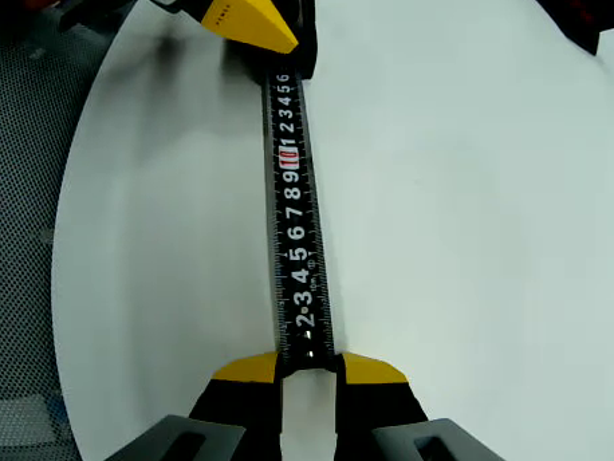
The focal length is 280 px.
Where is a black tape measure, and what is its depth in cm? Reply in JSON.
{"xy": [304, 334], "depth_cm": 10.9}
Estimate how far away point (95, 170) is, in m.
0.16
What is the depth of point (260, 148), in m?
0.16
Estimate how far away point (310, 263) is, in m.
0.12
